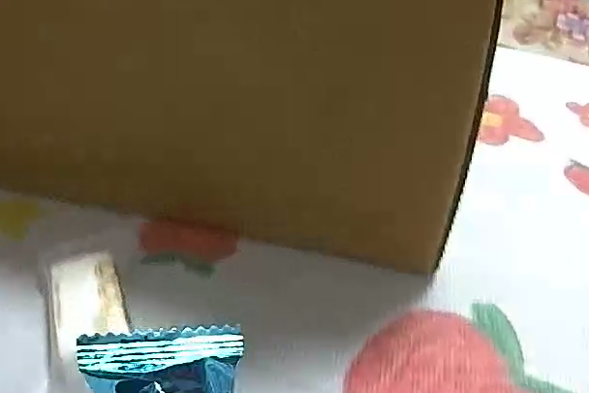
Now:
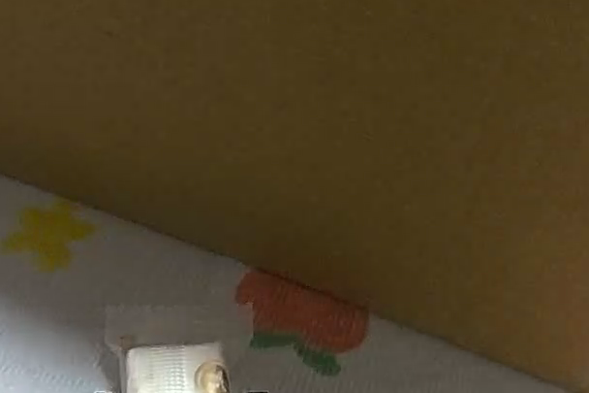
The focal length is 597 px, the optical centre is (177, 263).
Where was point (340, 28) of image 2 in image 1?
[159, 34]
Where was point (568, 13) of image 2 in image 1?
out of view
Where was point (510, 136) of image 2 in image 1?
[274, 77]
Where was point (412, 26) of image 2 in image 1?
[197, 23]
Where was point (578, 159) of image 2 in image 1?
[323, 81]
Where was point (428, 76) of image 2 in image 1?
[215, 51]
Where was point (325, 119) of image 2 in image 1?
[166, 94]
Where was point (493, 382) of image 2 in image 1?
[337, 270]
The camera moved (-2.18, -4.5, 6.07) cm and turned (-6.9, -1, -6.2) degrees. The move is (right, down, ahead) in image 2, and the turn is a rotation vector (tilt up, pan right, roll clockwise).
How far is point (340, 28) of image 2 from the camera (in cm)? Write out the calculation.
In image 1: (159, 34)
Lens distortion: too large to triangulate
Depth ~ 9.3 cm
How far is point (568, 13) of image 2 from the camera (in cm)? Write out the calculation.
In image 1: out of view, so can't triangulate
Depth ~ 7.0 cm
